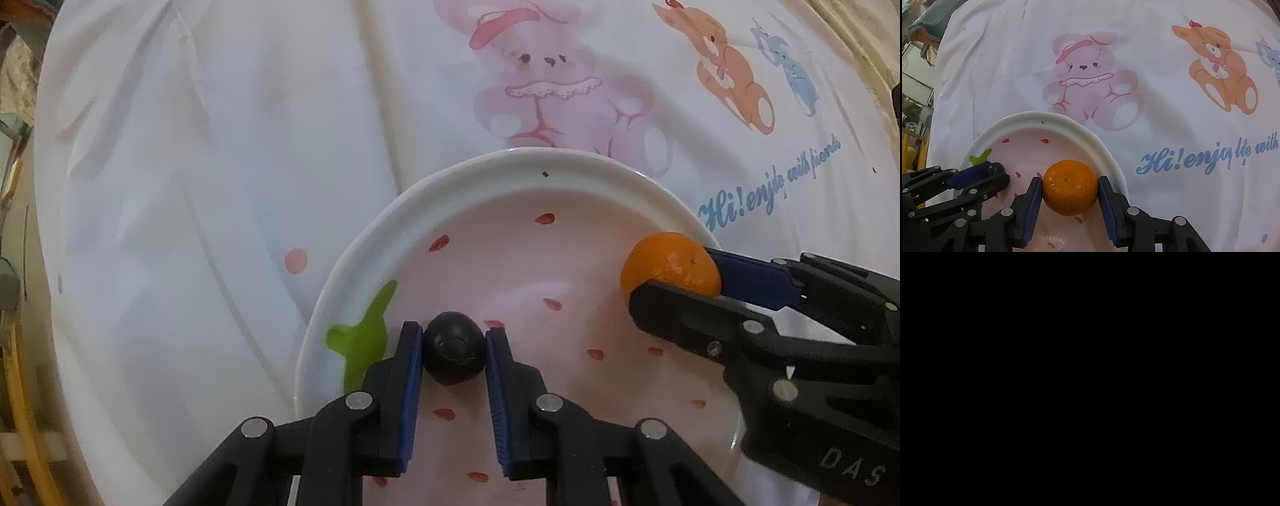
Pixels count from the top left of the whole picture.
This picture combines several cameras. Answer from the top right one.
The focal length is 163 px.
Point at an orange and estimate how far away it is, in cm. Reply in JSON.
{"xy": [1069, 187], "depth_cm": 10.3}
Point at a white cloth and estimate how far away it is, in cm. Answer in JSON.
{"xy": [1028, 50], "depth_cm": 20.4}
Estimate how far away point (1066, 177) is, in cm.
10.7
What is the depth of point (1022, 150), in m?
0.172
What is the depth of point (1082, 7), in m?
0.209
